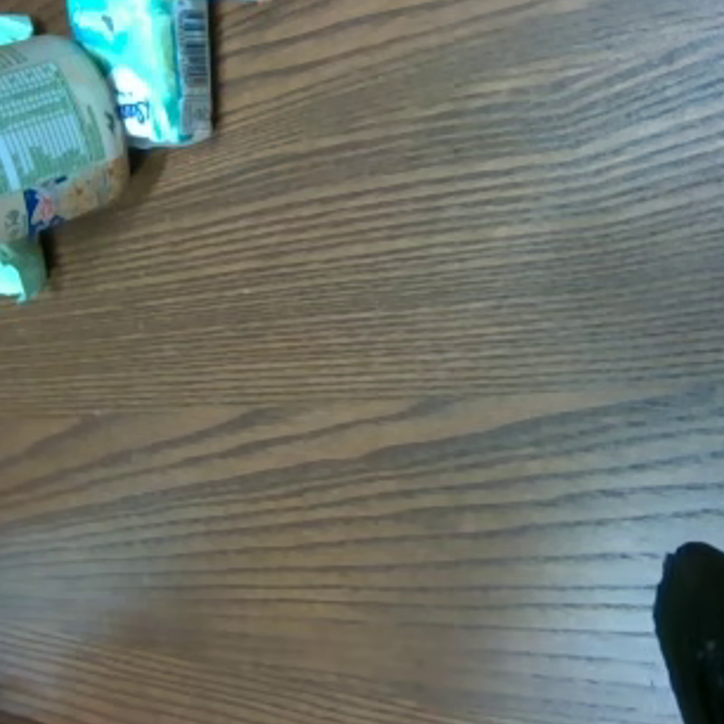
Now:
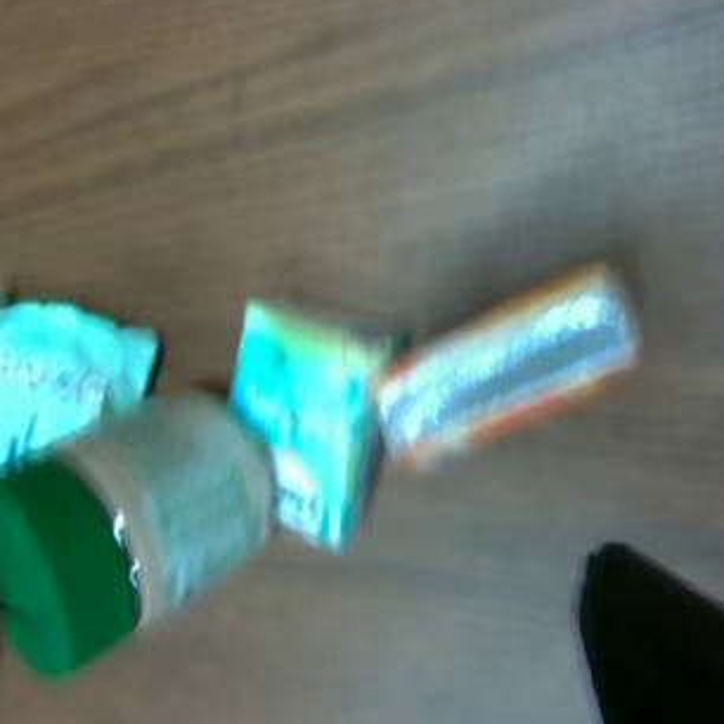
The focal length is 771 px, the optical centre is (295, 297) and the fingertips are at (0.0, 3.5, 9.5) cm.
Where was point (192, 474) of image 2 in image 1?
[11, 76]
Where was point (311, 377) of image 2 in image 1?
out of view
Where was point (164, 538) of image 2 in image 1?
out of view
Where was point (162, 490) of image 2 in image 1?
out of view
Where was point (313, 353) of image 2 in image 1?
out of view
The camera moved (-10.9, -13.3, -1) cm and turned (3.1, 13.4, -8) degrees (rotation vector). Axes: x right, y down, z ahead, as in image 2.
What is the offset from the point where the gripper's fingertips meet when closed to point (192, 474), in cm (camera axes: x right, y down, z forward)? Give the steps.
Match in image 1: (11, 76)
Lens distortion: small
Corrected for the turn = (11, 76) rotated by (-3.1, -13.4, 8) degrees = (-174, 43)
Shift in y = 43 − 474 = -431 px
Pixels from centre = 43 − 297 = -254 px
Depth = (focal length × move down − pixels from centre × move ahead) / shift = (771 × (-13.3) − (-254) × (-1)) / (-431) = (-10254.3 − 254) / (-431) = -10508.3 / (-431) = 24.4 cm
Right of the camera = (x − centre x) × depth / focal length = (192 − 295) × 24.4 / 771 = -3.3 cm
Down from the camera = (y − centre y) × depth / focal length = (474 − 297) × 24.4 / 771 = 5.6 cm
Offset = (right, down, depth) − fingertips = (-3.3, 5.6, 24.4) − (0.0, 3.5, 9.5) = (-3.3, 2.1, 14.9) cm
Would the fingertips close on that exact spot? no
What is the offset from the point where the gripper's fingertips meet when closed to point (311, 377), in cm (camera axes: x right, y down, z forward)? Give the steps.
Match in image 1: out of view, so can't triangulate
Estimated depth ≈ 25.0 cm
Right of the camera = (x − centre x) × depth / focal length = (311 − 295) × 25.0 / 771 = 0.5 cm
Down from the camera = (y − centre y) × depth / focal length = (377 − 297) × 25.0 / 771 = 2.6 cm
Offset = (right, down, depth) − fingertips = (0.5, 2.6, 25.0) − (0.0, 3.5, 9.5) = (0.5, -0.9, 15.5) cm
Would the fingertips close on that exact spot? no
